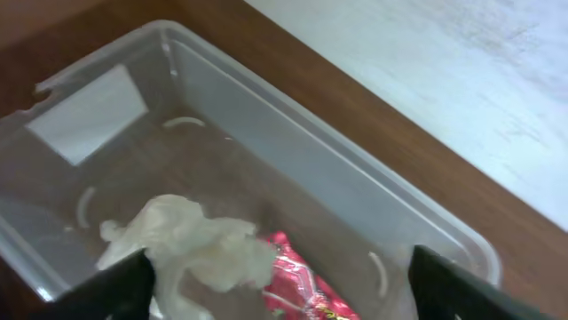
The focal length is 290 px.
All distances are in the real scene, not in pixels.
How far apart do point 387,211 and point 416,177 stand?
11.0 centimetres

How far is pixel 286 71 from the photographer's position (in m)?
0.374

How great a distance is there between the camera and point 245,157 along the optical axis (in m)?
0.310

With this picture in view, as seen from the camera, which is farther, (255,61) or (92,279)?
(255,61)

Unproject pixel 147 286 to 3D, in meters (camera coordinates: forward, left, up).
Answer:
(0.089, 0.043, -0.039)

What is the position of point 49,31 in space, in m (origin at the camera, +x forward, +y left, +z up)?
(0.350, 0.290, 0.158)

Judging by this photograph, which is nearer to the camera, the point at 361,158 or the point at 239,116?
the point at 361,158

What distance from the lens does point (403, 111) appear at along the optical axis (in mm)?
364

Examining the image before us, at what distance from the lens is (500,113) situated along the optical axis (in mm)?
286

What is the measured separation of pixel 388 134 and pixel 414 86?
0.062 metres

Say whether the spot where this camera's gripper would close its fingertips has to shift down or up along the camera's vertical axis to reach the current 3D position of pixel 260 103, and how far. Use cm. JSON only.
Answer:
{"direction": "up", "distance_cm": 8.5}

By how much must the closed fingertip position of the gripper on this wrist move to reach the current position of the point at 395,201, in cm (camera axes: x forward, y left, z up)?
(13.2, -8.8, 0.2)

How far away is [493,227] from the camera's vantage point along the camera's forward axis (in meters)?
0.314

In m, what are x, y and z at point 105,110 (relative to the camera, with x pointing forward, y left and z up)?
(0.252, 0.159, 0.044)

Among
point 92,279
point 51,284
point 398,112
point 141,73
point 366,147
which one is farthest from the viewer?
point 398,112

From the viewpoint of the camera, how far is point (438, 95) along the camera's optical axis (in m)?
0.318

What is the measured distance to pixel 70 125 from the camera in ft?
0.762

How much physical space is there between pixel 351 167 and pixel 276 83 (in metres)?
0.177

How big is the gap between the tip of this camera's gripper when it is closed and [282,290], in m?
0.163

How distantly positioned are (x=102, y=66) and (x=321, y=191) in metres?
0.220

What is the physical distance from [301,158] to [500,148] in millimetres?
221

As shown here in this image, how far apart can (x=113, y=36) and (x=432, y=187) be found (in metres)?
0.429

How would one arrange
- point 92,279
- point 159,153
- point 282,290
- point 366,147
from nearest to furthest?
point 92,279
point 282,290
point 159,153
point 366,147

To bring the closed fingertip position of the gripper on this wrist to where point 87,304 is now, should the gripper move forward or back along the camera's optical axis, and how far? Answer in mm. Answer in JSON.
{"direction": "back", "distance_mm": 32}

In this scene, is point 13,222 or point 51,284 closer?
point 51,284

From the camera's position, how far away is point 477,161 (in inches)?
13.35

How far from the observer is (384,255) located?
279mm
